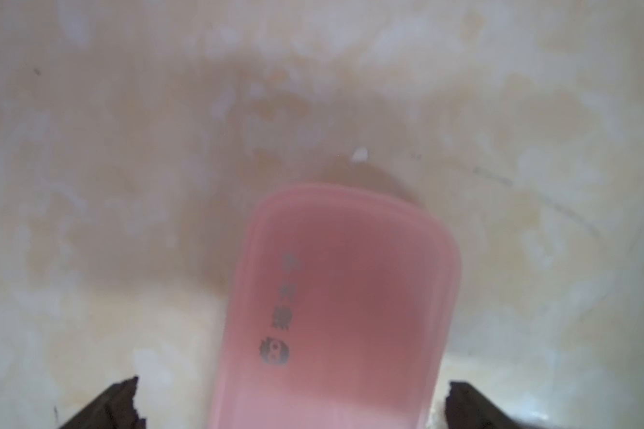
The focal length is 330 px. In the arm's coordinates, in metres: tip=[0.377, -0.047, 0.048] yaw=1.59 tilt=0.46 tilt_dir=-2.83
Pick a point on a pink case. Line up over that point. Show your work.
Pink case: pixel (330, 357)
Where the gripper would land: (299, 347)
Gap right in the picture ≈ 0.012 m
Gap up in the picture ≈ -0.003 m
Picture right, in the arm's axes = (cos(yaw), sin(yaw)) = (cos(1.59), sin(1.59)) = (-0.019, 1.000)
Picture up, in the arm's axes = (-sin(yaw), cos(yaw)) = (-1.000, -0.019)
Move = gap right * picture right + gap up * picture up = 0.012 * (-0.019, 1.000) + (-0.003) * (-1.000, -0.019) = (0.003, 0.012) m
Goal = tip + move = (0.377, -0.047) + (0.003, 0.012) = (0.380, -0.035) m
Length of the move = sqrt(0.003^2 + 0.012^2) = 0.012 m
Lined up before the move (within 0.02 m)? 0.012 < 0.02, so yes
